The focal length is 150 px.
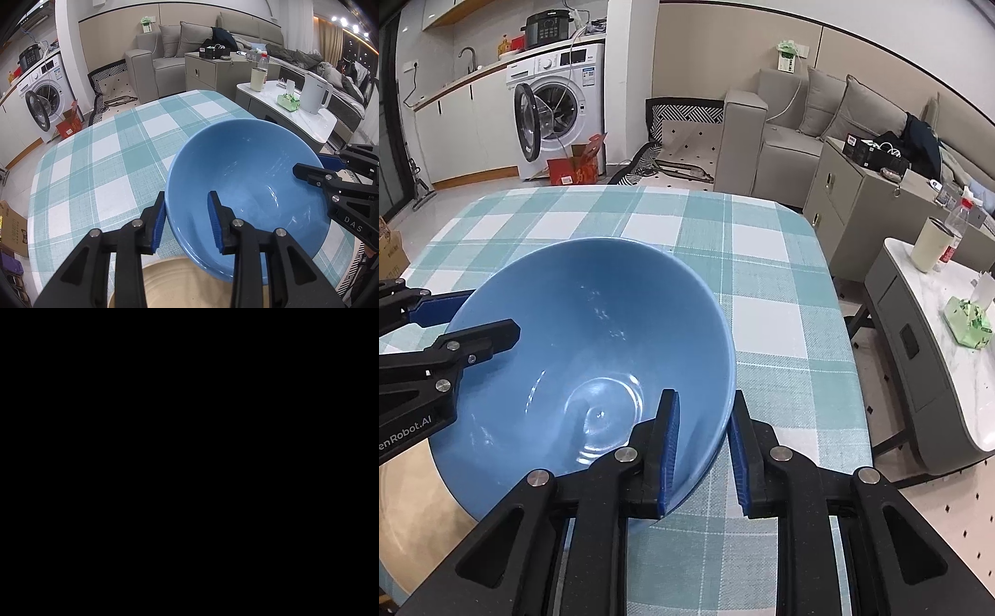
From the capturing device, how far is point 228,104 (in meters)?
0.418

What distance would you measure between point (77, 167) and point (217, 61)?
83.2 centimetres

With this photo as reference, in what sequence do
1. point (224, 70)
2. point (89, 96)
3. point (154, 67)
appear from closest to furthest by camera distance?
1. point (224, 70)
2. point (154, 67)
3. point (89, 96)

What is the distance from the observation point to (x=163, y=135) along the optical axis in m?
0.330

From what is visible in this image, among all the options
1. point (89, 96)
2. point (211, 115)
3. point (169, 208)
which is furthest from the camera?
point (89, 96)

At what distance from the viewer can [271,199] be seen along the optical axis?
159mm

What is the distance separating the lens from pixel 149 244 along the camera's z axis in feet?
0.204

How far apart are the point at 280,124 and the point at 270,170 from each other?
0.570 m

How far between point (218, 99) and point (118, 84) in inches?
70.97

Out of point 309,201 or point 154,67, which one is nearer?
point 309,201

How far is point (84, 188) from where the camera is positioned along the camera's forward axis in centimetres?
23.9

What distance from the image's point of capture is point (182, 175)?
13.5 cm

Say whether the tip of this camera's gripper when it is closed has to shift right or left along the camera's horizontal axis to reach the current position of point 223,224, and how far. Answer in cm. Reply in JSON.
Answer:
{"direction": "right", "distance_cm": 2.0}

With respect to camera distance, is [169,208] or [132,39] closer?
[169,208]

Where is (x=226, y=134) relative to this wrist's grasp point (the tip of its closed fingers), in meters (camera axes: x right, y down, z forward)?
(0.044, -0.062, 0.031)

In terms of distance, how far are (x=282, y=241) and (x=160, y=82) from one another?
1.418 m

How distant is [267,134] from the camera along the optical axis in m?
0.155

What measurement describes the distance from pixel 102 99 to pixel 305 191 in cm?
211.0

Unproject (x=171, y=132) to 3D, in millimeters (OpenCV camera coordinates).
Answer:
(-41, -57, 337)

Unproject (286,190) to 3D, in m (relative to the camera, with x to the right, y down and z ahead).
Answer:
(0.121, 0.041, 0.147)

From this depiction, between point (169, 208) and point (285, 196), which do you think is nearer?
point (169, 208)

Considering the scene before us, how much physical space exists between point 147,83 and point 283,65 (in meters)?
1.484

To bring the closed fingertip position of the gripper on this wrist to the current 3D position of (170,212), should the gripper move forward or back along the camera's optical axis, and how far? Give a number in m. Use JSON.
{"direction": "back", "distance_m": 0.029}

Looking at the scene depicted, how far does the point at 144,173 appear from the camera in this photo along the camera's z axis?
10.36 inches

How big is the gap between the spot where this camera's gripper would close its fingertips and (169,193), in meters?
0.025

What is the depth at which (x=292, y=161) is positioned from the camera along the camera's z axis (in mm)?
142

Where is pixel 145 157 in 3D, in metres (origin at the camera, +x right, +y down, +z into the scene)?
(-0.088, -0.001, 0.289)
